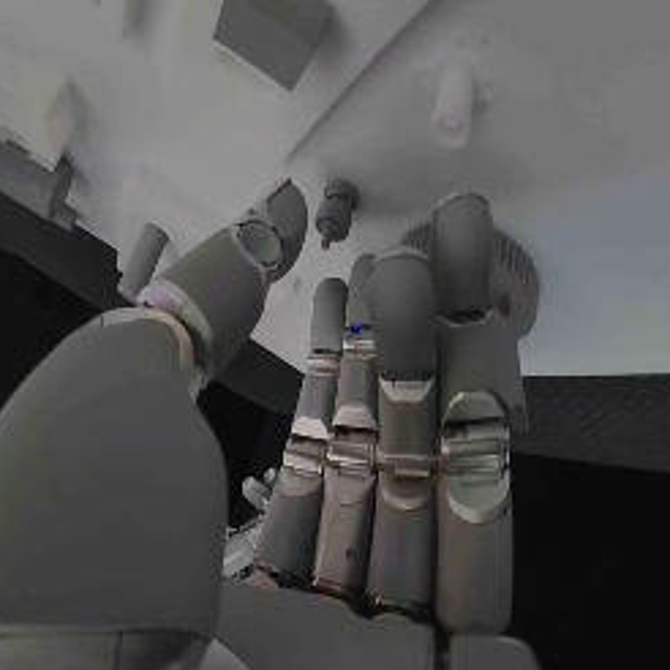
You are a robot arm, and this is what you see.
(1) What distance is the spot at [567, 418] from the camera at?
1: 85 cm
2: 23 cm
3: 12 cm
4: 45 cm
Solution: 2: 23 cm
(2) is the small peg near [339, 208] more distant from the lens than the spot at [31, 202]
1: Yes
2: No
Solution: 2: No
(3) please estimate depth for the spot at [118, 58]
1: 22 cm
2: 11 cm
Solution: 2: 11 cm
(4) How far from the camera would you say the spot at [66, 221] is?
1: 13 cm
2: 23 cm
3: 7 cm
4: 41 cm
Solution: 2: 23 cm
